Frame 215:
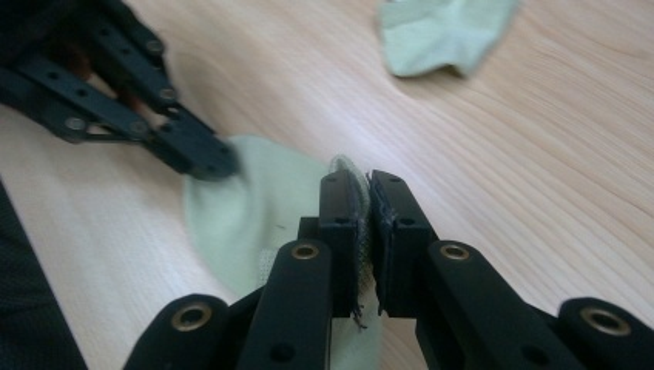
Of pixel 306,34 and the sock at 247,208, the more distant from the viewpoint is pixel 306,34.
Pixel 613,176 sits 18 centimetres from the camera.
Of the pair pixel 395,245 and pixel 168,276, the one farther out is pixel 168,276.
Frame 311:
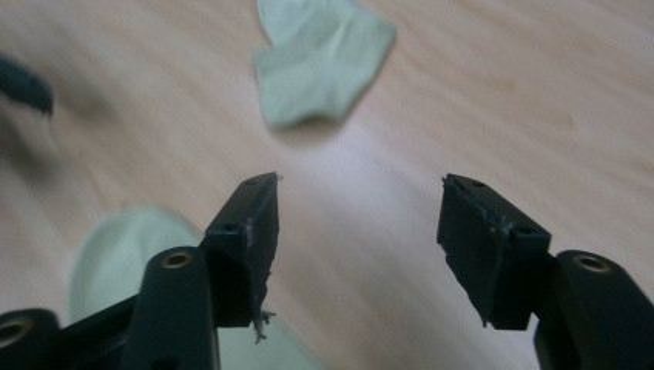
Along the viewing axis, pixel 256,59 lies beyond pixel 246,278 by 16 centimetres.
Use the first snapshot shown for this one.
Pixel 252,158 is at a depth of 18 centimetres.
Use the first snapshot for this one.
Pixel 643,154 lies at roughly 18 centimetres from the camera.
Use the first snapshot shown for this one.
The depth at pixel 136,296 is 16 centimetres.
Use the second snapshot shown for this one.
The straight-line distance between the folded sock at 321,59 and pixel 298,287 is 15 centimetres.
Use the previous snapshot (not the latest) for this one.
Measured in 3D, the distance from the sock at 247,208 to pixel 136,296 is 7 centimetres.
